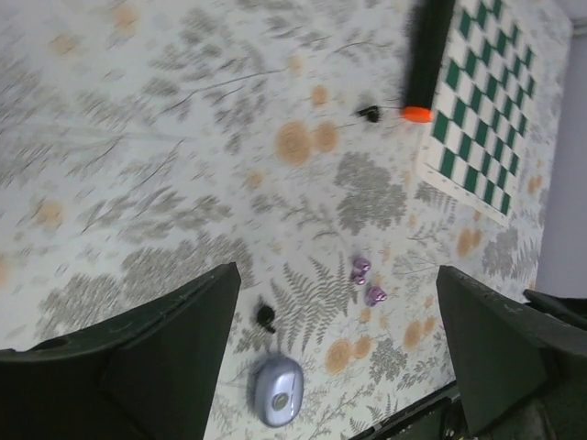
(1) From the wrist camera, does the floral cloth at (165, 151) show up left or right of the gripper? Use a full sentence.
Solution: With the gripper as reference, the floral cloth at (165, 151) sits to the left.
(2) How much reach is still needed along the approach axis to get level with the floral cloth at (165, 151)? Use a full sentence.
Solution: Along where the gripper points, the separation between its tips and the floral cloth at (165, 151) is 13.7cm.
